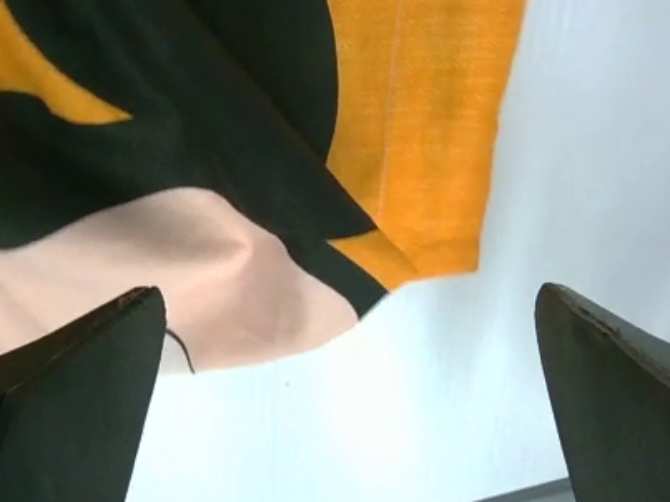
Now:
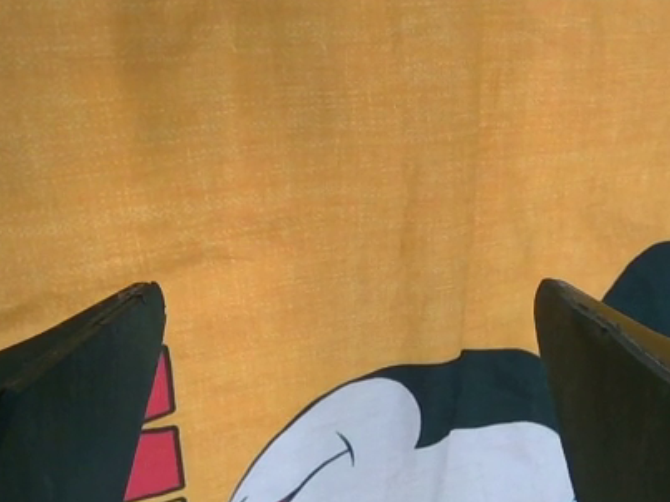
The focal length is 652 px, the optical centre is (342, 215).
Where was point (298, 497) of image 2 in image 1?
out of view
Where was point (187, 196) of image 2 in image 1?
out of view
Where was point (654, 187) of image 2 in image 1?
[467, 115]
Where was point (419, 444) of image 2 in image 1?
hidden
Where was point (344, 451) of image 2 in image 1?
hidden
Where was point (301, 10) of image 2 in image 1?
out of view
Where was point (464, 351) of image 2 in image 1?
hidden
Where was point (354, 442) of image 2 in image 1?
hidden
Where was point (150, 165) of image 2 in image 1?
out of view
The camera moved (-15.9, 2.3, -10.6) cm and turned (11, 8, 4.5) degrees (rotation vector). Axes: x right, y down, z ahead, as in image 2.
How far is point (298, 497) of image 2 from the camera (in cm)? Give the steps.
Same point in image 1: out of view, so can't triangulate
Depth: about 31.7 cm
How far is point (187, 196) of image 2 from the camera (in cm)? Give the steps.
Same point in image 1: out of view, so can't triangulate
Depth: about 24.1 cm
